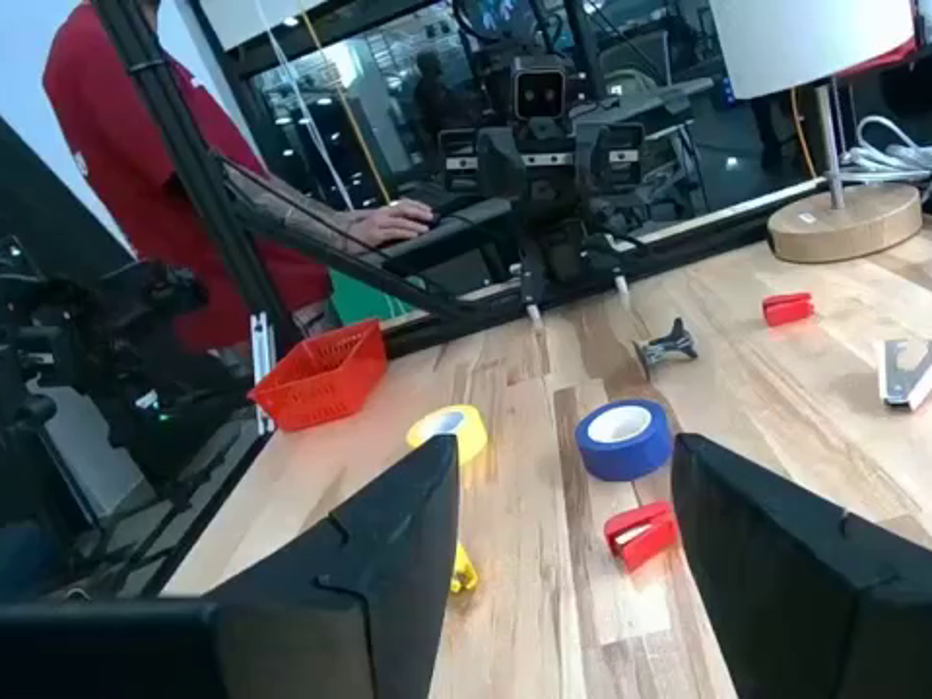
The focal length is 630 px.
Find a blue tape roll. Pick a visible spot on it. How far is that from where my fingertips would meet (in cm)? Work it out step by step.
Where the fingertips would meet: at (573, 458), depth ≈ 10.9 cm
Blue tape roll: at (622, 430), depth ≈ 43.3 cm
Forward = object depth - fingertip depth = 43.3 - 10.9 = 32.4 cm
Right of the fingertips ≈ 6.5 cm
Down from the fingertips ≈ 3.6 cm
Distance = √(forward² + right² + down²) = √(32.4² + 6.5² + 3.6²) = 33.2 cm
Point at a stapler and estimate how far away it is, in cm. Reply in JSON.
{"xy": [915, 360], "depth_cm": 41.9}
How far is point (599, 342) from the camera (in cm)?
61.4
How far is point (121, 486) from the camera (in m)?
2.03
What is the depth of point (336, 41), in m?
3.00
